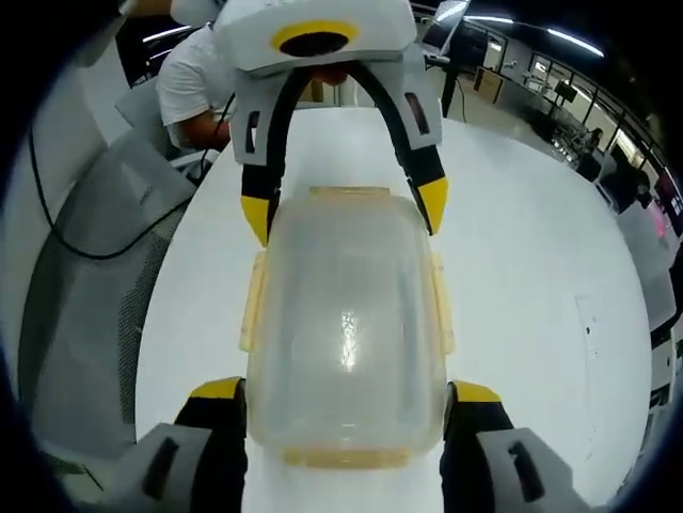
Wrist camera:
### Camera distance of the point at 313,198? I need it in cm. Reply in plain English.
Approximately 15.6 centimetres.

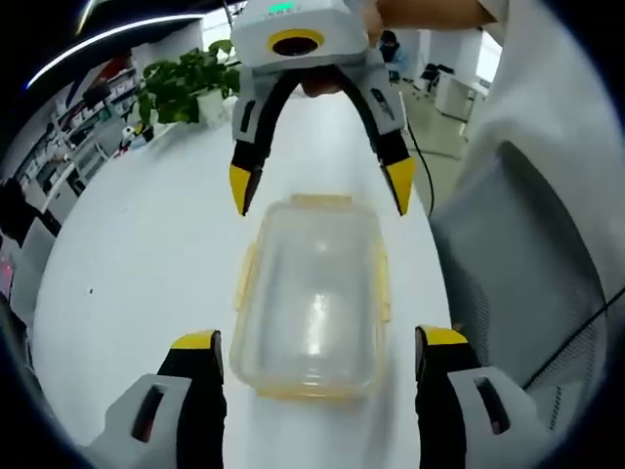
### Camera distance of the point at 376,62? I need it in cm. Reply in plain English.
Approximately 10.0 centimetres.

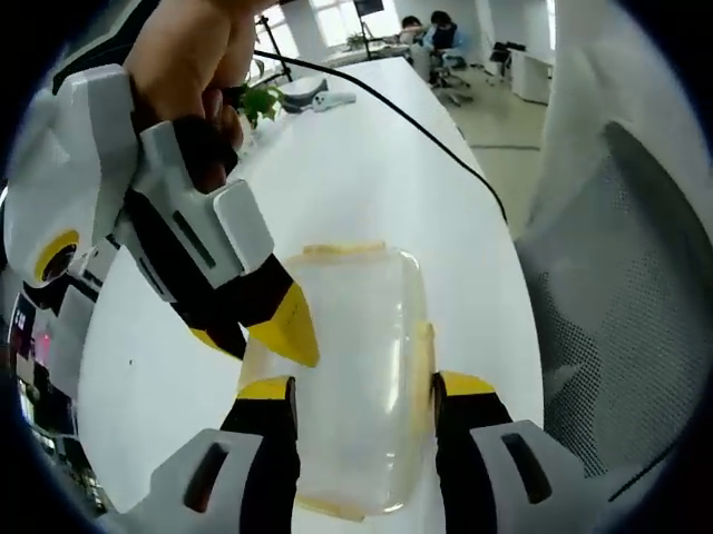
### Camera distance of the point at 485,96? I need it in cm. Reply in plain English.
Approximately 220.5 centimetres.

